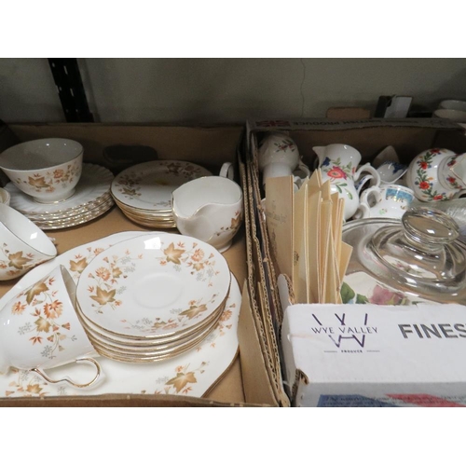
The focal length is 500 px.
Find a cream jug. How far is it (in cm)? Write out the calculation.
Pixel: (209, 210)
Opposite edges: (182, 185), (235, 234)
Size in the image = √((235 - 182)² + (234 - 185)²) = 72 px
Physical size ≈ 7.3 cm
Distance = focal length × physical size / size in the image = 500 × 7.3 / 72 = 50.7 cm
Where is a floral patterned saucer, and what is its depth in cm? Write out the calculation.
Pixel: (153, 287)
Opposite edges: (76, 298), (229, 274)
Size in the image = √((229 - 76)² + (298 - 274)²) = 155 px
Physical size ≈ 14.4 cm
Distance = focal length × physical size / size in the image = 500 × 14.4 / 155 = 46.5 cm
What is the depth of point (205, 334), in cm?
42.9
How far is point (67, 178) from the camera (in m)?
0.540
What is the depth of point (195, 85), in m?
0.615
